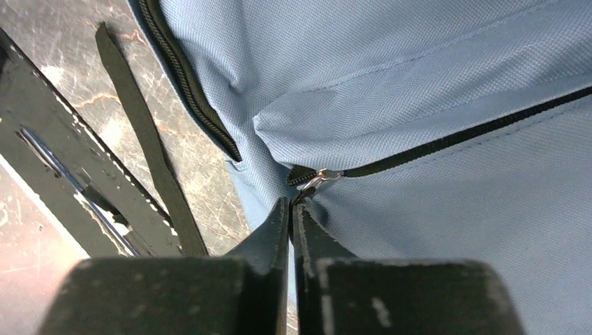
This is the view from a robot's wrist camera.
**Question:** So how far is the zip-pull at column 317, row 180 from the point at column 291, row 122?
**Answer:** 3.2 centimetres

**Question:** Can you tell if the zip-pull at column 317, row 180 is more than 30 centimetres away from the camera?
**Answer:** no

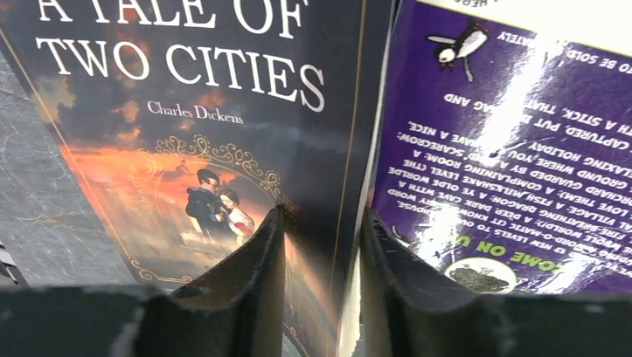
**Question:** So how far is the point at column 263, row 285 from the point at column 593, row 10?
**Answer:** 10.2 centimetres

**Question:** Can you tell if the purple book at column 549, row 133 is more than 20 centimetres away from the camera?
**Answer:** no

